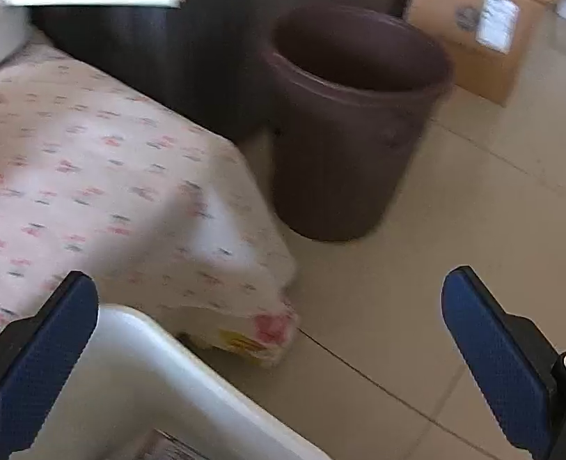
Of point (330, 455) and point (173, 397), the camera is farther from point (330, 455).
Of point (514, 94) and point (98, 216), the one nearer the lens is point (98, 216).
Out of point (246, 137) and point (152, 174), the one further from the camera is point (246, 137).
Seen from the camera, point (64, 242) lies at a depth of 9.7 inches.
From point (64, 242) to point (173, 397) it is 7.5 inches.
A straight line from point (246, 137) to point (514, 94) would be 32.0 inches long.
